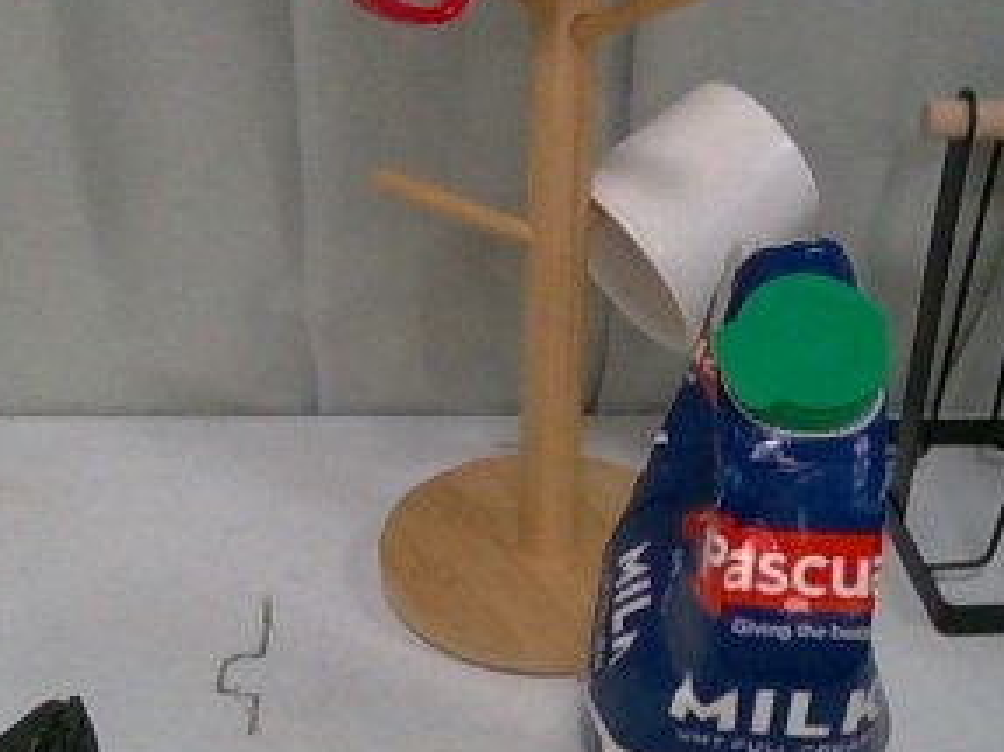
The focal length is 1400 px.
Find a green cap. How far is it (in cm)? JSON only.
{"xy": [802, 355], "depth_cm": 26.1}
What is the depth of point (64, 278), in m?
0.563
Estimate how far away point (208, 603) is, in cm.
51.2
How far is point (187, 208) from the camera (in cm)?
54.6
